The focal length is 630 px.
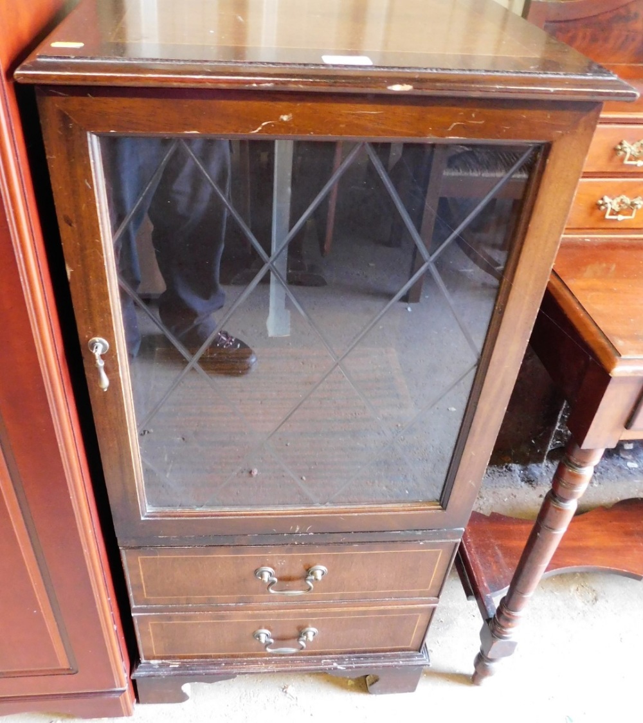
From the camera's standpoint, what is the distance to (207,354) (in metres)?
0.70

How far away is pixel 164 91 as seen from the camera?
0.51m

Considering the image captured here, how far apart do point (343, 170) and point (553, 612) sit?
1.01 metres

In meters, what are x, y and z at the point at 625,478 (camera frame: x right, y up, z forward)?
(0.70, -0.27, 1.45)

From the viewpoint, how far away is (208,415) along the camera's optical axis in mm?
752

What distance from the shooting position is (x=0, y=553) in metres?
0.74

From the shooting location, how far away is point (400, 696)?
1.06 m

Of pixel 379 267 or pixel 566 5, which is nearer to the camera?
pixel 379 267

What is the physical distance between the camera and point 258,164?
1.88 feet

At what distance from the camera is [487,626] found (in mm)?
1012

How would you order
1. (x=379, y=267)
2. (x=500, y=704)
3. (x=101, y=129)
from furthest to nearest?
(x=500, y=704) → (x=379, y=267) → (x=101, y=129)

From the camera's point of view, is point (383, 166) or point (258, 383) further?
point (258, 383)

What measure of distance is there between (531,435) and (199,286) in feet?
3.01

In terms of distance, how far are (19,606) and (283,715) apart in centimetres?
47

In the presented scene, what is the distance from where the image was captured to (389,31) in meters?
0.63

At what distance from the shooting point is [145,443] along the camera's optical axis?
0.75 metres

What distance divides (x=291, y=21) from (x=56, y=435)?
49 centimetres

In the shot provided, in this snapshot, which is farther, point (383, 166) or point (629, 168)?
point (629, 168)

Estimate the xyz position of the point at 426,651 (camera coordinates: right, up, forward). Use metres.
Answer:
(0.17, -0.47, 1.01)

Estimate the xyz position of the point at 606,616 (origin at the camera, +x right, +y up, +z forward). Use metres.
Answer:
(0.55, -0.49, 1.21)

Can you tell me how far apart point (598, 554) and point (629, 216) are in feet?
1.98

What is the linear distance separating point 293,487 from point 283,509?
31 millimetres

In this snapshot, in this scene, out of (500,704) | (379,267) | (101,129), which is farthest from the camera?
(500,704)
